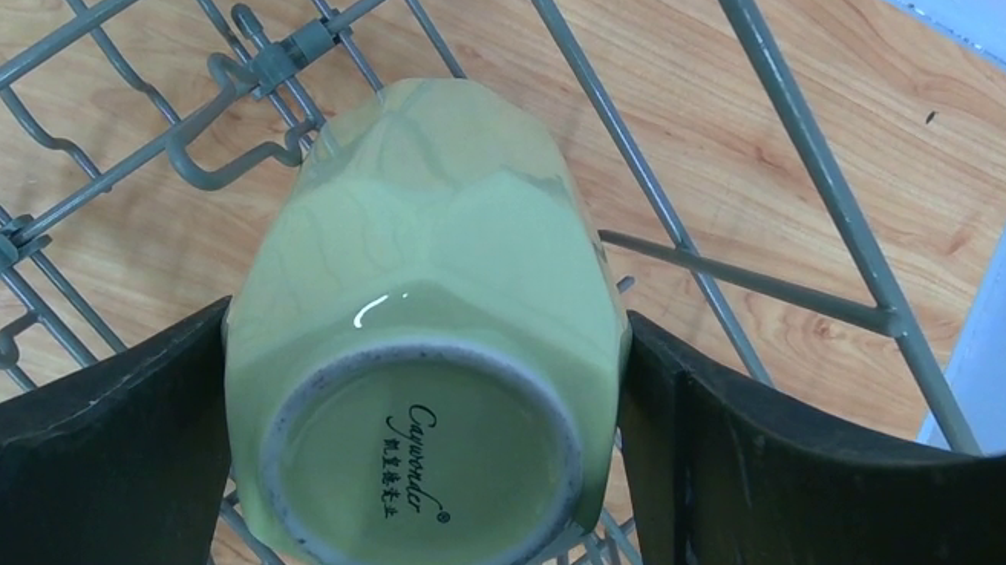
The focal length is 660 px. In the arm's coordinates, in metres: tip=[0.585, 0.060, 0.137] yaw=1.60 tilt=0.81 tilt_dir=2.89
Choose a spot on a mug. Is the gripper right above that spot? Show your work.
Mug: pixel (424, 336)
Spot straight below the gripper: (429, 318)
Gap right in the image ≈ -0.012 m
Gap up in the image ≈ 0.009 m (as if seen from straight overhead; perspective puts the point's pixel below the landing spot)
Image right, in the arm's axes = (cos(yaw), sin(yaw)) = (cos(1.60), sin(1.60)) = (-0.029, 1.000)
Image up, in the arm's axes = (-sin(yaw), cos(yaw)) = (-1.000, -0.029)
Move = gap right × image right + gap up × image up = -0.012 × (-0.029, 1.000) + 0.009 × (-1.000, -0.029) = (-0.009, -0.012) m
Target = tip + move = (0.585, 0.060) + (-0.009, -0.012) = (0.576, 0.048) m
Distance to move = √((-0.009)² + (-0.012)²) = 0.015 m
Lined up (within 0.02 m)? 0.015 < 0.02, so yes
